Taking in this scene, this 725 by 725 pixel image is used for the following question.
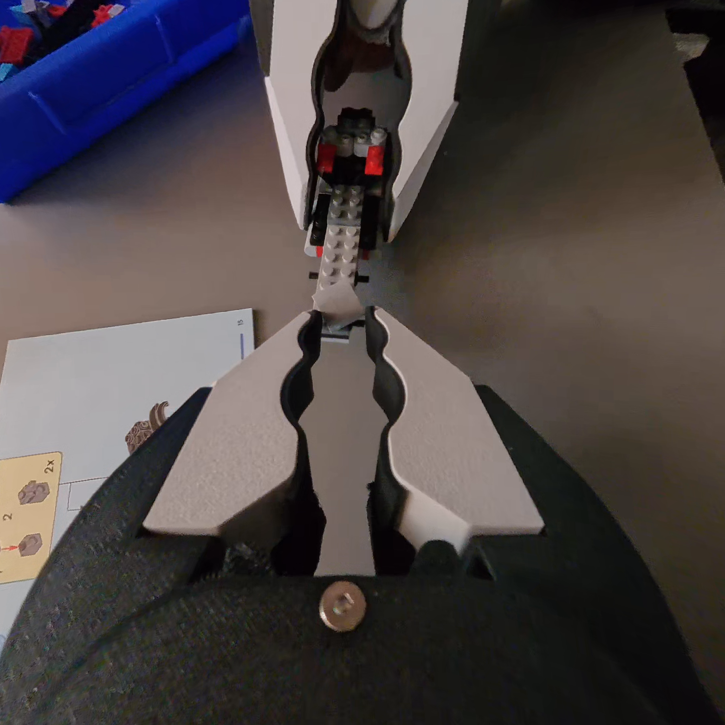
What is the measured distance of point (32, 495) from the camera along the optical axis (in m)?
0.16

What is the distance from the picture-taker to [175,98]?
0.24 metres

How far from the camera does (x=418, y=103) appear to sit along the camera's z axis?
0.509ft

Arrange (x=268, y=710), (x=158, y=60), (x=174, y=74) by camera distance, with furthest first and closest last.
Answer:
(x=174, y=74), (x=158, y=60), (x=268, y=710)

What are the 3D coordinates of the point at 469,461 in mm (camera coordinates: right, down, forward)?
(21, 20, 77)

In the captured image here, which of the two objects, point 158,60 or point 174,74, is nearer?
point 158,60

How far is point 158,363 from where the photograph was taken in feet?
0.59

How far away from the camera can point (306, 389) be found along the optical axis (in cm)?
10.7

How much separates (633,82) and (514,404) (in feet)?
0.78

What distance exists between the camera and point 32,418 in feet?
0.56

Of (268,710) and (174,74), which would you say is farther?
(174,74)

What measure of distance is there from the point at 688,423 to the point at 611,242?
99 millimetres

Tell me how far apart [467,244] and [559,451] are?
0.374 feet

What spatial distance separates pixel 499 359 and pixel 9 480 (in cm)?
23.4

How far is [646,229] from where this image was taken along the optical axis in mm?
213

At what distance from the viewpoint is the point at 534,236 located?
0.689 ft

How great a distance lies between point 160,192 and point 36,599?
224mm

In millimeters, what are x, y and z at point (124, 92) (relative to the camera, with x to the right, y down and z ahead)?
(-136, -153, 200)

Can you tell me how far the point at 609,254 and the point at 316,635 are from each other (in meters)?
0.23

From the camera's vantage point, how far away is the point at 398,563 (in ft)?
0.52

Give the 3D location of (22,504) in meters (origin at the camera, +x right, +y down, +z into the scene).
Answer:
(-0.150, 0.062, 0.158)

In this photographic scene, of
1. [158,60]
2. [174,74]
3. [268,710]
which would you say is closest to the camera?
[268,710]

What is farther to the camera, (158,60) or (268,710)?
(158,60)
